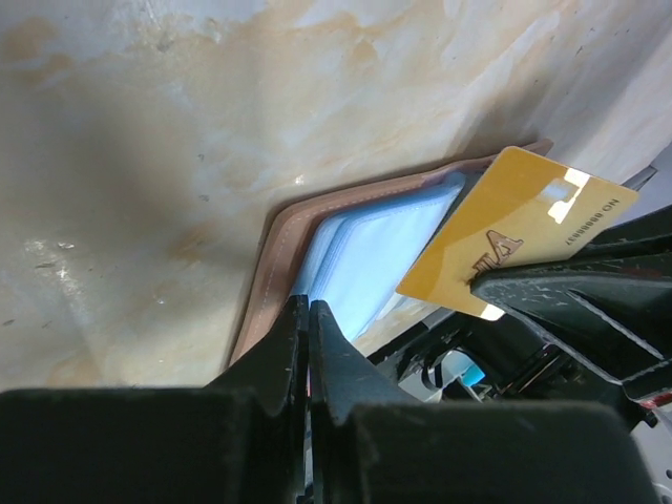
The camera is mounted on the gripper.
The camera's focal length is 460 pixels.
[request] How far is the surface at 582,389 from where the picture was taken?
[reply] about 38.5cm
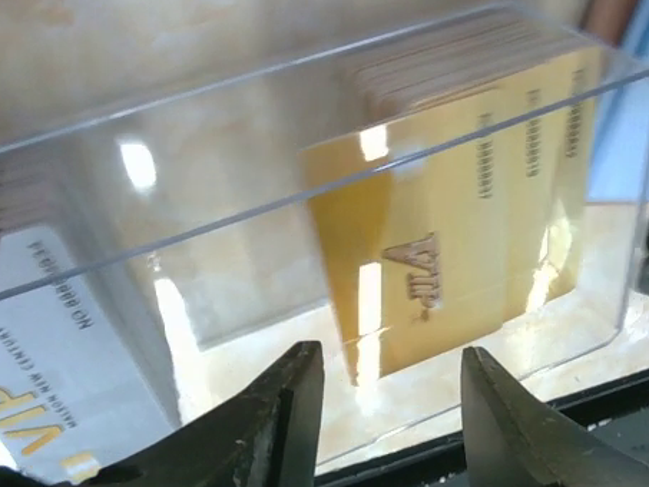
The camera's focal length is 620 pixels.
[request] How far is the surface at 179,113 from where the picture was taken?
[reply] about 17.2cm
